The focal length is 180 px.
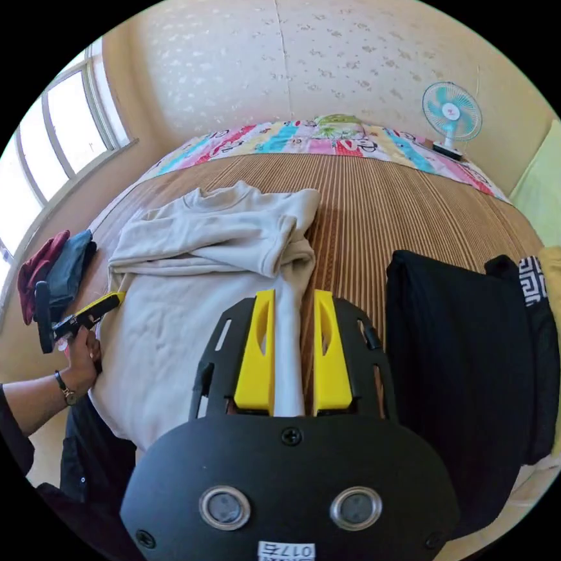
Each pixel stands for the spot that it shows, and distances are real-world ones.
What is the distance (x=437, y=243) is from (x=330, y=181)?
0.305m

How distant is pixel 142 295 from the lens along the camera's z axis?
0.943 ft

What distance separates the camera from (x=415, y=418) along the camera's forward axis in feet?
0.380

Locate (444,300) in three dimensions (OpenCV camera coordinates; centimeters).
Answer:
(17.3, 1.7, 14.2)

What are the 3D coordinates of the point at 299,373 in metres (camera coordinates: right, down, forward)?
(0.019, 0.101, 0.179)

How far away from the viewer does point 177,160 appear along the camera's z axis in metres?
0.910

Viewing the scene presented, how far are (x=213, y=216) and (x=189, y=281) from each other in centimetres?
14.3

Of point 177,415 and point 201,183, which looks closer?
point 177,415

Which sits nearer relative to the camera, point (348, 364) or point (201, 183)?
point (348, 364)

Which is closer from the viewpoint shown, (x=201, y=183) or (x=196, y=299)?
(x=196, y=299)

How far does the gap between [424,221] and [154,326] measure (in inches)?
22.48

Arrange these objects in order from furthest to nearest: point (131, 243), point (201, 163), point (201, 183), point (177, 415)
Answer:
1. point (201, 163)
2. point (201, 183)
3. point (131, 243)
4. point (177, 415)

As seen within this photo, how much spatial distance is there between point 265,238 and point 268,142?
31.36 inches

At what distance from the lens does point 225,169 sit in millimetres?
593

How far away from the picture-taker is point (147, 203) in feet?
1.903

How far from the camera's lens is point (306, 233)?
32.8cm

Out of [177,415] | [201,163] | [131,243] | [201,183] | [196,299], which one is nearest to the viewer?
[177,415]

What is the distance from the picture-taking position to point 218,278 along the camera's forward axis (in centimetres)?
28.7

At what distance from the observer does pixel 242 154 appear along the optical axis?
0.676 meters

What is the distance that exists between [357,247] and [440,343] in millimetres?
206

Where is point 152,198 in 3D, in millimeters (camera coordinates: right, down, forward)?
(-520, -343, 597)

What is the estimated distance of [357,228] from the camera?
318 mm

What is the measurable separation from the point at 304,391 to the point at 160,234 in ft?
1.333
